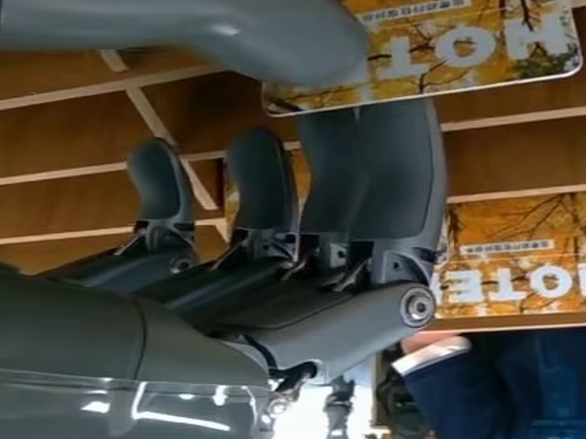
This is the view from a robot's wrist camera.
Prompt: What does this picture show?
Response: A dark grey robot hand holds a yellow card with white lettering in front of a brown surface with pale lines, and a similar card lies behind it.

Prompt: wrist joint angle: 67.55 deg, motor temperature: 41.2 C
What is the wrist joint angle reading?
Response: 67.55 deg

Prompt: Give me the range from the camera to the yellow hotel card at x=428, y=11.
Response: The depth at the yellow hotel card at x=428, y=11 is 115 millimeters.

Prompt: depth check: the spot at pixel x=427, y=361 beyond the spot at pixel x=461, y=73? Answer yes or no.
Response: Yes

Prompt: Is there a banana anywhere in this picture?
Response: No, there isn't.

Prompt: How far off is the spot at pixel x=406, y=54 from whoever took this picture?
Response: The z-distance from the camera to the spot at pixel x=406, y=54 is 115 millimeters.

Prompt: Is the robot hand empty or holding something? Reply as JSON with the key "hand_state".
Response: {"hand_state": "holding something"}

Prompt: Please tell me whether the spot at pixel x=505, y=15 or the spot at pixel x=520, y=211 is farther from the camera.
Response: Of the spot at pixel x=505, y=15 and the spot at pixel x=520, y=211, the more distant from the viewpoint is the spot at pixel x=520, y=211.

